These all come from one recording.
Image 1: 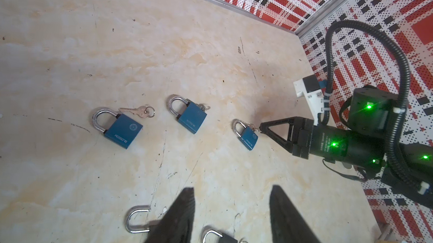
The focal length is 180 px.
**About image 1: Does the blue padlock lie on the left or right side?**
Left.

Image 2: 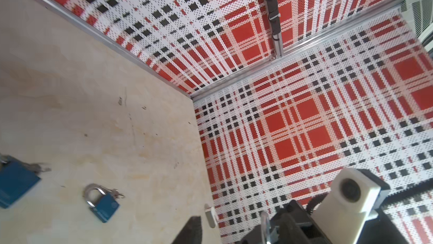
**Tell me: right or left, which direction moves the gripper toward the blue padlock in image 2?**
Left.

